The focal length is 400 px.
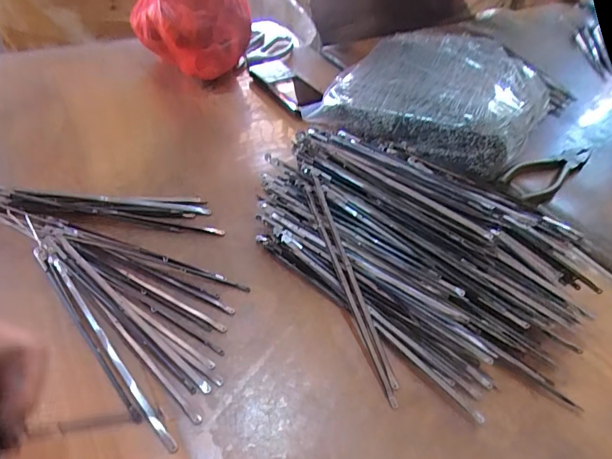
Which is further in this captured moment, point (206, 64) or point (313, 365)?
point (206, 64)

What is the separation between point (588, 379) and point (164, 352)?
0.30 metres

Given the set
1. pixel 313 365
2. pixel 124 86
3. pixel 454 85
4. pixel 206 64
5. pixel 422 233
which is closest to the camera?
pixel 313 365

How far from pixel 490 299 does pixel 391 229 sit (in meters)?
0.09

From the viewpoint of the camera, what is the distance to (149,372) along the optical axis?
268 millimetres

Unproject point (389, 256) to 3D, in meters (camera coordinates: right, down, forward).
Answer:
(0.066, 0.022, 0.319)

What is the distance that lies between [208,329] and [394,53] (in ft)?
1.36

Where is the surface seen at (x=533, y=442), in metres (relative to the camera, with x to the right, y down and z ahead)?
(0.148, 0.138, 0.262)

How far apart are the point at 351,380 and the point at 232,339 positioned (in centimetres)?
9.0

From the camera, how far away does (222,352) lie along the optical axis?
0.935 ft

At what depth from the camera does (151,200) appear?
371mm

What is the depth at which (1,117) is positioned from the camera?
417 millimetres

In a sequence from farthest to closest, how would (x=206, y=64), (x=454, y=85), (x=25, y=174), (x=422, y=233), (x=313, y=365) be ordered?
(x=206, y=64) → (x=454, y=85) → (x=25, y=174) → (x=422, y=233) → (x=313, y=365)

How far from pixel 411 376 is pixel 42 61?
0.64m

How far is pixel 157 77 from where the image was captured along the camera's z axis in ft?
2.00

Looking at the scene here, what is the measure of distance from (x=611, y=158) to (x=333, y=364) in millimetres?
461

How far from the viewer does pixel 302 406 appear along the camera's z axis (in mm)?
262

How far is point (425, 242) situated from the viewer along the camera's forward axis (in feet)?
1.06

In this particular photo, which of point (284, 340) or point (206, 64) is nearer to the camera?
point (284, 340)

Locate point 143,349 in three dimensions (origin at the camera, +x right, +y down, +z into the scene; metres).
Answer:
(-0.112, 0.083, 0.278)

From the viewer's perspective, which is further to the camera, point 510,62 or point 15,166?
point 510,62

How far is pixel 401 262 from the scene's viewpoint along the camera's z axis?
12.47 inches

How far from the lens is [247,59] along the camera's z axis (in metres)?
0.60
